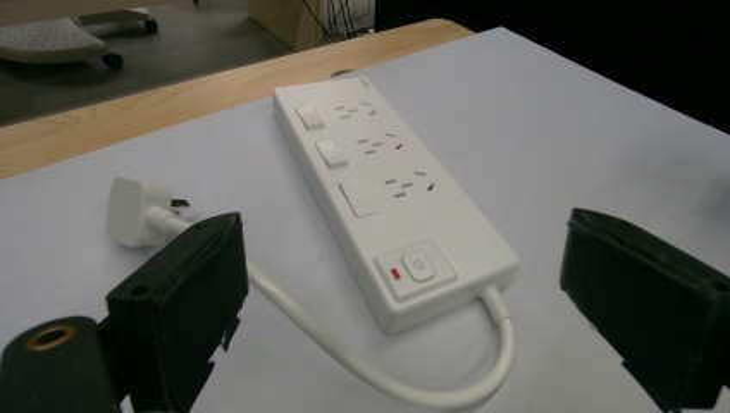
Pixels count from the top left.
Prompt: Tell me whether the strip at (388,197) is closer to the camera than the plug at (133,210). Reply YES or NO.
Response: NO.

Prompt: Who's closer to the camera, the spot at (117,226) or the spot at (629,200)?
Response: That's the spot at (117,226).

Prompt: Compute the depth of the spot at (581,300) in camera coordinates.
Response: It's 0.087m away.

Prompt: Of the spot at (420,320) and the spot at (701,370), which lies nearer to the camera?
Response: Should be the spot at (701,370).

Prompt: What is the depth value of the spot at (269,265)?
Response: The depth is 0.220m.

